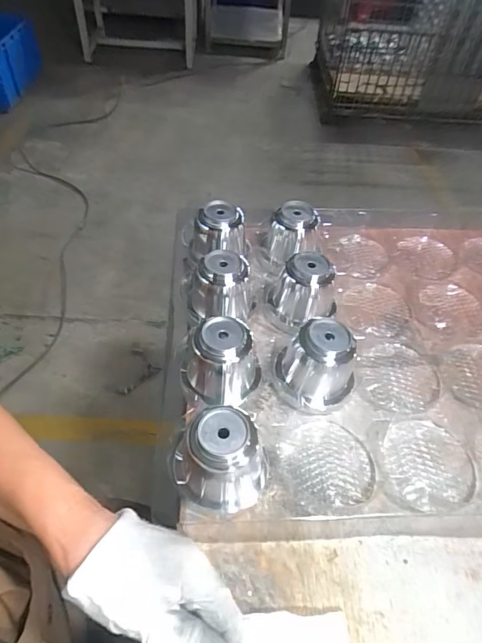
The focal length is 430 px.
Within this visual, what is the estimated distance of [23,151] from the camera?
230.6 centimetres

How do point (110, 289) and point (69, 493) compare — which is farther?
point (110, 289)

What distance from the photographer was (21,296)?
5.252 ft

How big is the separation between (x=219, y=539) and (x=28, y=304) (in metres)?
1.399

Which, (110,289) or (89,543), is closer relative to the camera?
(89,543)

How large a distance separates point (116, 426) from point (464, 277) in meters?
0.973

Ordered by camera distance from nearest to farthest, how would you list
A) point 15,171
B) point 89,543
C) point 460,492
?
point 89,543, point 460,492, point 15,171

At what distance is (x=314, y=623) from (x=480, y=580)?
158mm

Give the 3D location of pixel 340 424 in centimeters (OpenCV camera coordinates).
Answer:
(10.9, 11.2, 46.9)

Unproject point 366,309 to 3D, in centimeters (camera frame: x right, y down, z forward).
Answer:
(17.2, -1.6, 59.0)

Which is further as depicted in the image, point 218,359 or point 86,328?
point 86,328

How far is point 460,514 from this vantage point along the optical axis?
41.7 cm

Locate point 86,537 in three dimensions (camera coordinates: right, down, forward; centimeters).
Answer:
(-9.3, 13.0, 25.8)

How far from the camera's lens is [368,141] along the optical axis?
2352 millimetres

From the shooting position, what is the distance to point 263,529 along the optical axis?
39.8 cm

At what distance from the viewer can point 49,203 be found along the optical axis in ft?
6.300

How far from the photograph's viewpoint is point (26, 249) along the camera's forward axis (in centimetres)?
179.7

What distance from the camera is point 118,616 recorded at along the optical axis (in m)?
0.239

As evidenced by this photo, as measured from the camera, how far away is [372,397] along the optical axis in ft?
1.628

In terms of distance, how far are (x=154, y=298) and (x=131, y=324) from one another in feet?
0.596

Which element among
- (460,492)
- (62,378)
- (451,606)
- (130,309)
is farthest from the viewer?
(130,309)

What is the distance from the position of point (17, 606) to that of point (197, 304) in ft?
1.139

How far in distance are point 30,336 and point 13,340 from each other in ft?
0.174
